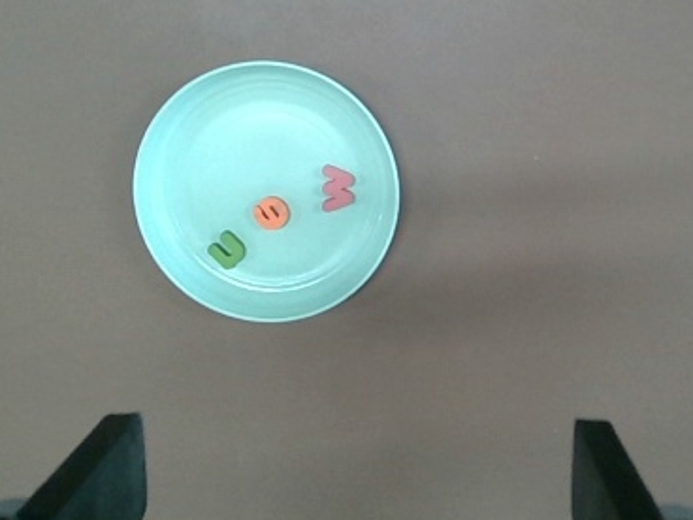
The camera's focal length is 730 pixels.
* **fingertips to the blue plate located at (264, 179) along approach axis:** 403 millimetres
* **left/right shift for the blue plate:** left: 100 millimetres
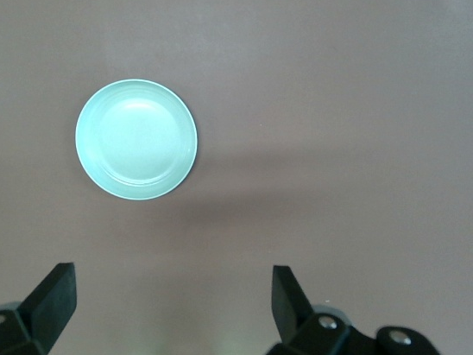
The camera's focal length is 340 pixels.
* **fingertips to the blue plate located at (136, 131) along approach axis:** 405 millimetres
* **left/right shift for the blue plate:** left: 89 millimetres
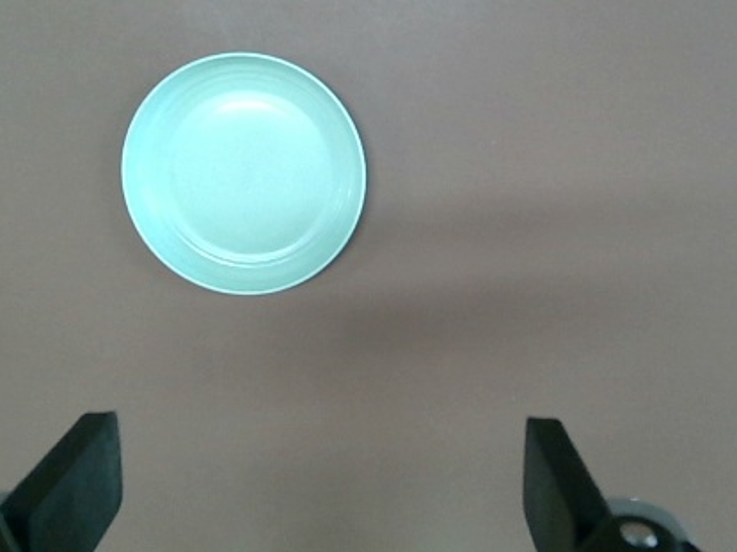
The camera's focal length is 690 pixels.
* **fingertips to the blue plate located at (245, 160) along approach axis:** 418 millimetres
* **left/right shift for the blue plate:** left: 92 millimetres
